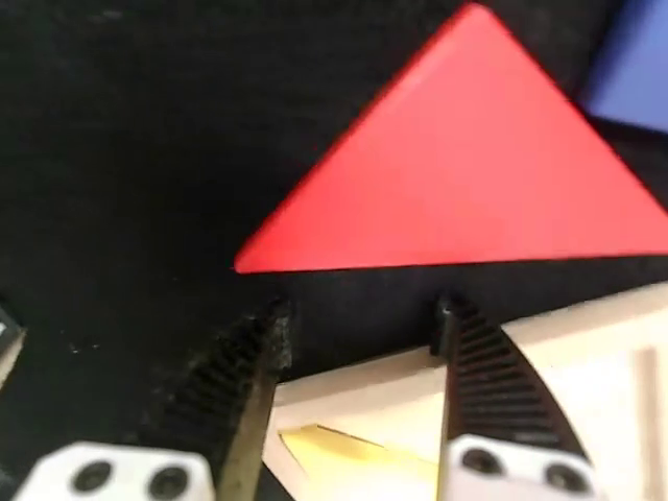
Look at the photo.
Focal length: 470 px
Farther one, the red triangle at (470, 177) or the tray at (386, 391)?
the tray
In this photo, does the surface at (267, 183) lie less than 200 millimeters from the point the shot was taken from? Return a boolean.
true
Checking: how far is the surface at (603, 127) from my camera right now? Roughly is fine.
96 millimeters
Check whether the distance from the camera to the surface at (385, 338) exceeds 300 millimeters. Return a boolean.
false
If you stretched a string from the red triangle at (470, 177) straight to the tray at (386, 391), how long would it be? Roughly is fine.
62 millimeters
